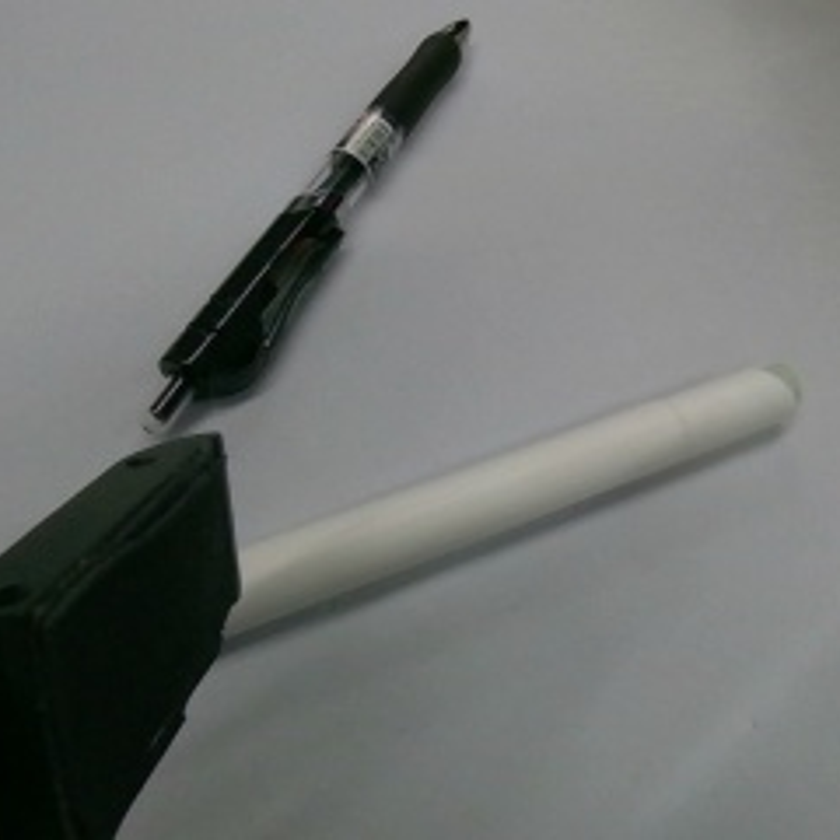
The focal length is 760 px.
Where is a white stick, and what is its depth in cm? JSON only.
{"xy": [453, 512], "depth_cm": 13.0}
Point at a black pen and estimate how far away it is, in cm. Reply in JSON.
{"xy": [215, 358], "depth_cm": 14.1}
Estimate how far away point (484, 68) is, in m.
0.215
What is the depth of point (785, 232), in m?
0.191
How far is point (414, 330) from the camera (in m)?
0.162
